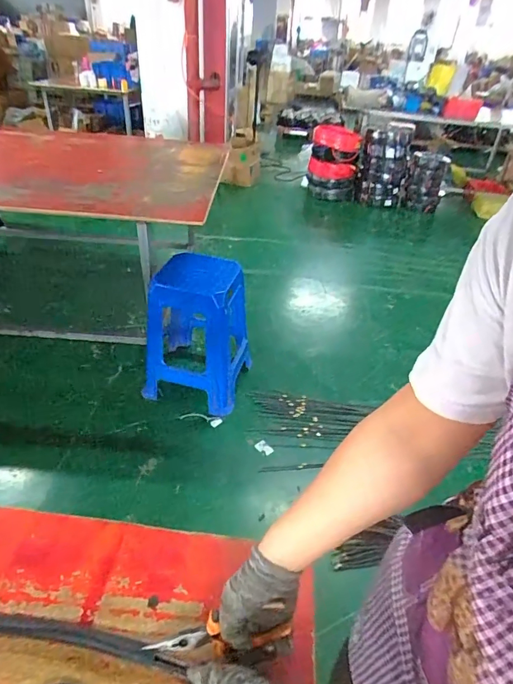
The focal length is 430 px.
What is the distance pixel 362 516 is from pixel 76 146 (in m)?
2.479

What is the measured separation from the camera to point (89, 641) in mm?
473

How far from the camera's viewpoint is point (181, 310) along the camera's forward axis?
1.716 m

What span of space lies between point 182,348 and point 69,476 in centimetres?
80.2

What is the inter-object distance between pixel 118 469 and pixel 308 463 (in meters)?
0.718

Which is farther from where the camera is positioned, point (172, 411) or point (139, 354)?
point (139, 354)

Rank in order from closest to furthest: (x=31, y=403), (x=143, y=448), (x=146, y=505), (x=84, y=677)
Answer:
(x=84, y=677)
(x=146, y=505)
(x=143, y=448)
(x=31, y=403)

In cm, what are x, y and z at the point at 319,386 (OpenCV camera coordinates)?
(29.9, 20.9, 201.1)

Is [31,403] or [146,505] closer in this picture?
[146,505]

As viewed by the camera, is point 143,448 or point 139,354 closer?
point 143,448

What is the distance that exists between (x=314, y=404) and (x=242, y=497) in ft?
1.827

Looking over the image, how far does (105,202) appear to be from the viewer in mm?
1602

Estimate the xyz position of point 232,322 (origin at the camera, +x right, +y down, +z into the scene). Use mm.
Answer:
(-107, -85, 1884)

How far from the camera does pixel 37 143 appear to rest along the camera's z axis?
230.1cm

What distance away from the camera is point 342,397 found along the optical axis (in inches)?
76.70

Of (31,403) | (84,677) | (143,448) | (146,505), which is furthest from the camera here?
(31,403)

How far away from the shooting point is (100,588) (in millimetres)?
535

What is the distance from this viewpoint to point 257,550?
1.535 feet

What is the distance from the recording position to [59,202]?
158.2 cm

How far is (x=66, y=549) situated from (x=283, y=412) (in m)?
1.326

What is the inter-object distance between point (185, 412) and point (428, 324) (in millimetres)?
1465

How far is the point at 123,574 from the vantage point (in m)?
0.550

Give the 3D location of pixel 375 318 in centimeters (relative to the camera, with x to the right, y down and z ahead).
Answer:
(69.8, -14.0, 250.7)
